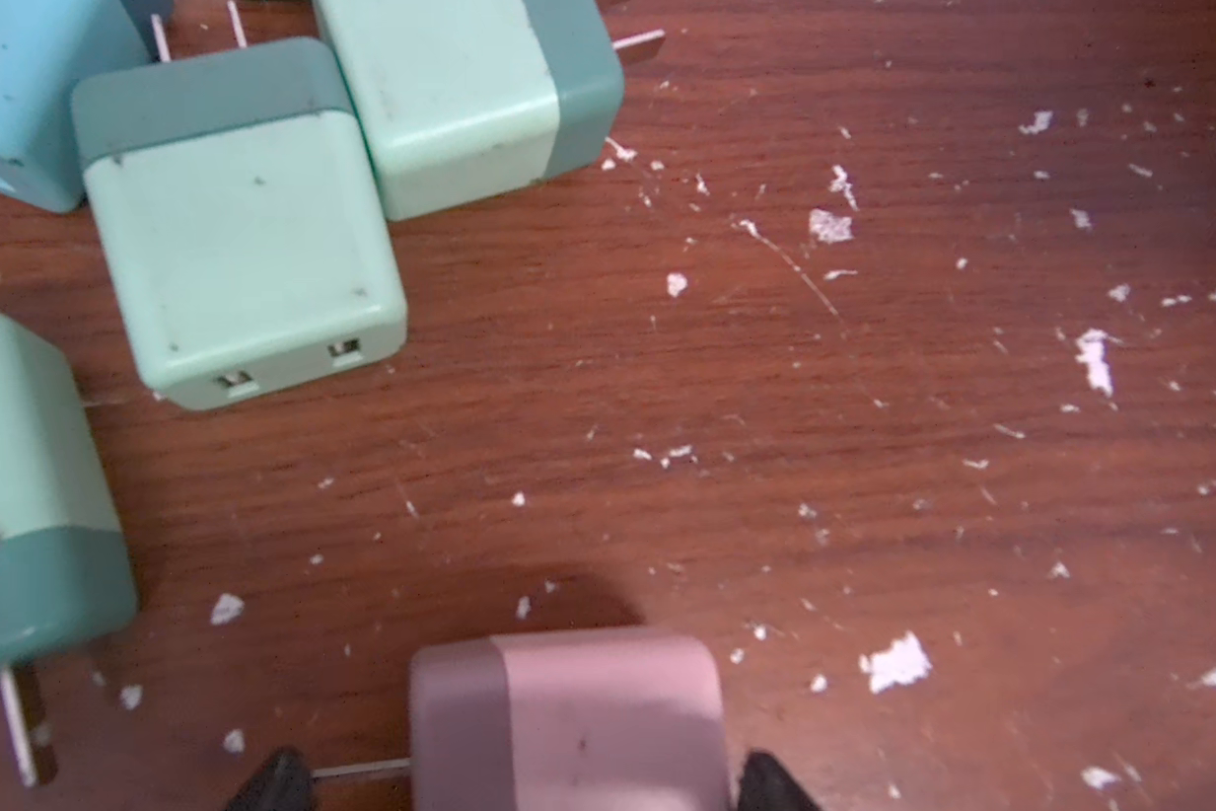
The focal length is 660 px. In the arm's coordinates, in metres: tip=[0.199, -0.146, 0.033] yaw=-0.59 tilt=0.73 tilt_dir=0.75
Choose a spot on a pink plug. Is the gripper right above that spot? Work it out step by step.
Pink plug: at (579, 747)
Going straight down, the gripper lands at: (515, 765)
Gap right in the image ≈ 0.006 m
Gap up in the image ≈ 0.004 m
Image right, in the arm's axes = (cos(yaw), sin(yaw)) = (cos(-0.59), sin(-0.59)) = (0.831, -0.556)
Image up, in the arm's axes = (-sin(yaw), cos(yaw)) = (0.556, 0.831)
Move = gap right × image right + gap up × image up = 0.006 × (0.831, -0.556) + 0.004 × (0.556, 0.831) = (0.007, 0.000) m
Goal = tip + move = (0.199, -0.146) + (0.007, 0.000) = (0.206, -0.146) m
Length of the move = √(0.007² + 0.000²) = 0.007 m
Lined up (within 0.02 m)? 0.007 < 0.02, so yes
